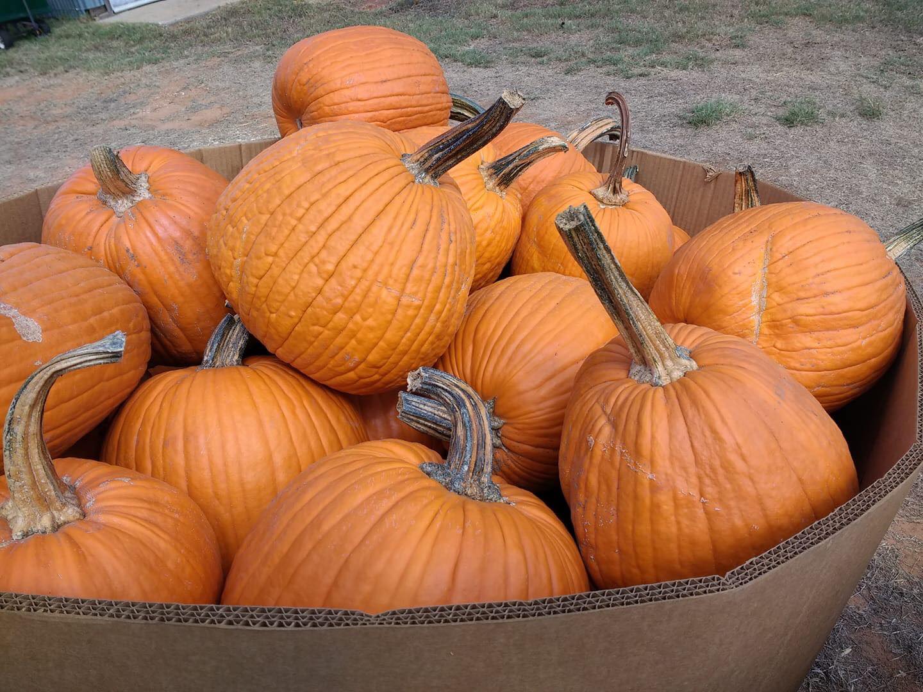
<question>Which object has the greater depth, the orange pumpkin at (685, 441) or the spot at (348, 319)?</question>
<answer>spot at (348, 319)</answer>
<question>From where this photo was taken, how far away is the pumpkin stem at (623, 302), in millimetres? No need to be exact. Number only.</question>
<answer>969</answer>
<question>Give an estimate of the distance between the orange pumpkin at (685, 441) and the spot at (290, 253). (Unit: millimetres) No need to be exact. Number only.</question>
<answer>476</answer>
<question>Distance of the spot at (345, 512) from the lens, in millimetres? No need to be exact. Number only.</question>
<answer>936</answer>
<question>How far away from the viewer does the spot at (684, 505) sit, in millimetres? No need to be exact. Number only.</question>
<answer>934</answer>
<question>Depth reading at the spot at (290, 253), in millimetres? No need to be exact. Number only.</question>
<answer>1086</answer>
